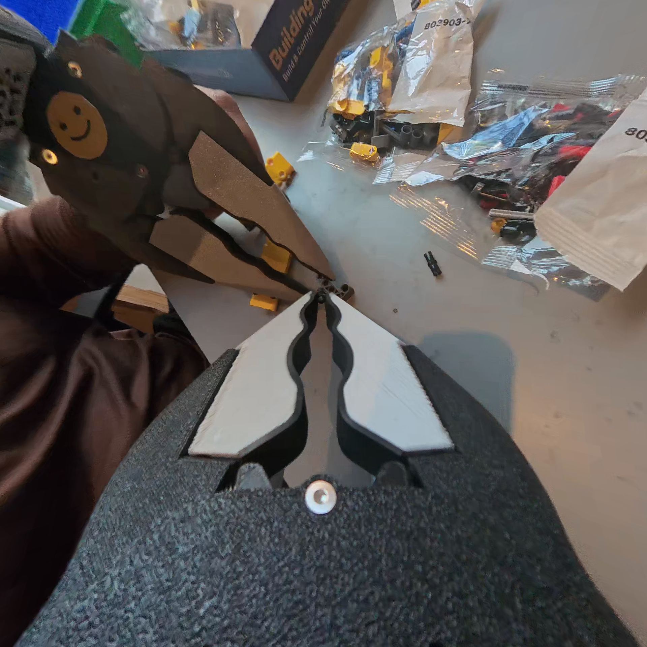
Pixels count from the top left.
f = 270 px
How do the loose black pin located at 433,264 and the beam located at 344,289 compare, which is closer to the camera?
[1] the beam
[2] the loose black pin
[2]
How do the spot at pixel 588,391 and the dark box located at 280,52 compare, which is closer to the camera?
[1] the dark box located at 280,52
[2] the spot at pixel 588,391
[2]
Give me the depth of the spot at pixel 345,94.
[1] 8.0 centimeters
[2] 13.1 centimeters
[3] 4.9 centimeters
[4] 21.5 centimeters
[4]
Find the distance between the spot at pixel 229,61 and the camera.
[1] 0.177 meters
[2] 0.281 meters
[2]
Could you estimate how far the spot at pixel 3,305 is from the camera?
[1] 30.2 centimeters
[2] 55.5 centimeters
[1]
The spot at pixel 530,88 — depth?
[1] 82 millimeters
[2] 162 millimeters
[2]
